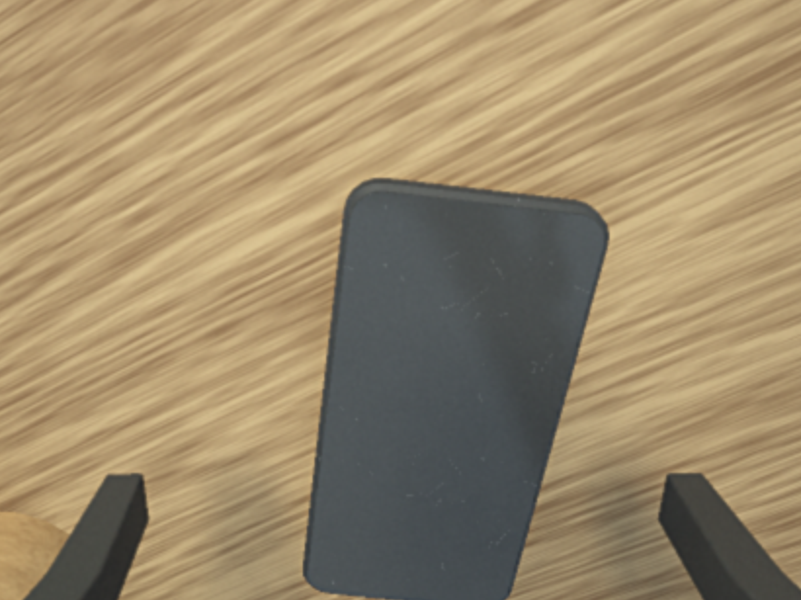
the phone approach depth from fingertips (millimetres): 52
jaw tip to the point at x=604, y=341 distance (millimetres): 86
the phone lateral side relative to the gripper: right
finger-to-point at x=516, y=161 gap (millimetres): 89
